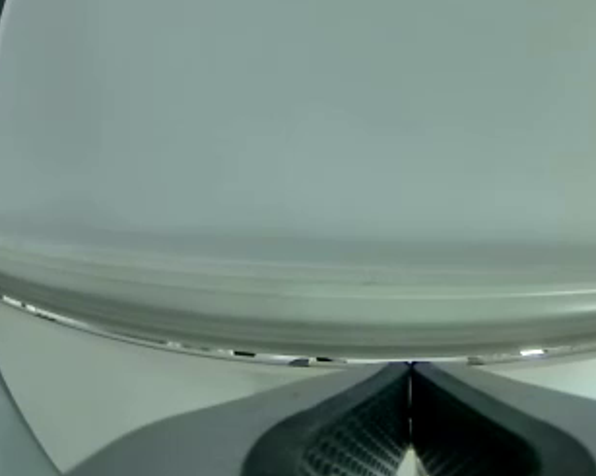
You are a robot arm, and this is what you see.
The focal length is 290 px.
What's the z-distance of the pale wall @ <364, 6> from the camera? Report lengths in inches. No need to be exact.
Estimated at 13 inches.
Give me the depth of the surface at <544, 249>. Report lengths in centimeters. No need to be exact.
Depth: 31 centimeters.
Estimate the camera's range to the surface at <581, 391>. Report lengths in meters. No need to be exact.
Maybe 0.29 meters.
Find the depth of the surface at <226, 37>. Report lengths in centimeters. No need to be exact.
Estimated at 37 centimeters.
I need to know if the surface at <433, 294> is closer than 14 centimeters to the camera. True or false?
False
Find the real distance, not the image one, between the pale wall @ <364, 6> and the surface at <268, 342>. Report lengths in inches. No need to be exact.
~19 inches
